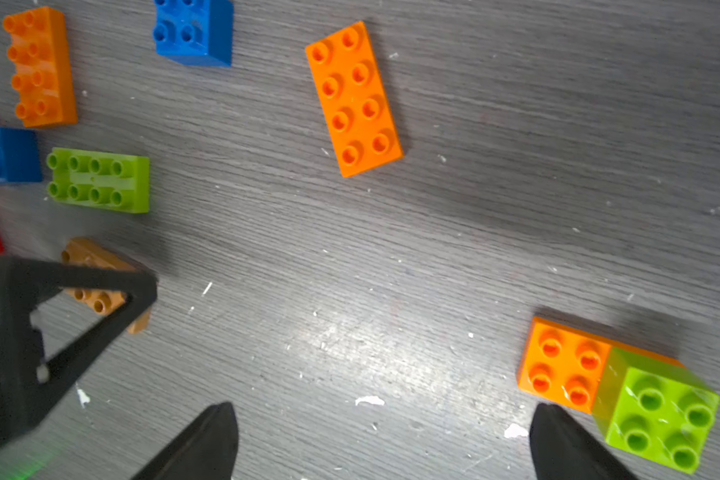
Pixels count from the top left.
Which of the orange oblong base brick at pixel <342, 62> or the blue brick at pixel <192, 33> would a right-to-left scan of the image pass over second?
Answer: the blue brick
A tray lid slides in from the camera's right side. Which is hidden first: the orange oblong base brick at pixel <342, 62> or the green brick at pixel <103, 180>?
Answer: the orange oblong base brick
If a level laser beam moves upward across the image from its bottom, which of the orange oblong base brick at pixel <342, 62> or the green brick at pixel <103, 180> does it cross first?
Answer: the green brick
